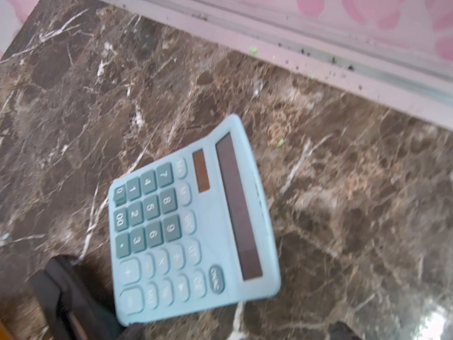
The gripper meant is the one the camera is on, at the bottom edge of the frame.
**Question:** I need to line up with the calculator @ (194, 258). How far sideways in inches? Just the number. Positive means left.
**Answer:** +1.2

**Question:** The calculator — how far ahead of the fingertips along the approach axis in inches? Just the number.
**Answer:** 2.9

